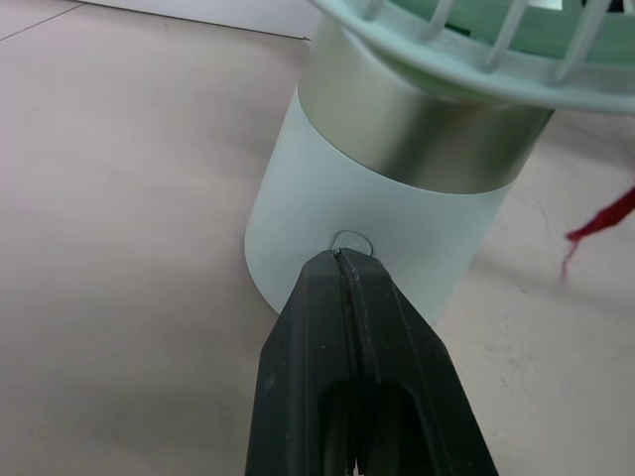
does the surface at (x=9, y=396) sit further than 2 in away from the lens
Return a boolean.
True
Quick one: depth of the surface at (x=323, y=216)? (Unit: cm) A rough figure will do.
It's about 10 cm away.
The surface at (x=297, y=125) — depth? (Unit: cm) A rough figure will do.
It's roughly 11 cm from the lens.
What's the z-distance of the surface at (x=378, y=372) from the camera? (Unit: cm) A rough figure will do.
6 cm, roughly.
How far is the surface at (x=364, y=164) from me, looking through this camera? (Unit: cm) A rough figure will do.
The camera is 9 cm from the surface at (x=364, y=164).
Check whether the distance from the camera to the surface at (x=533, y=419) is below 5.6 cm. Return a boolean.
False
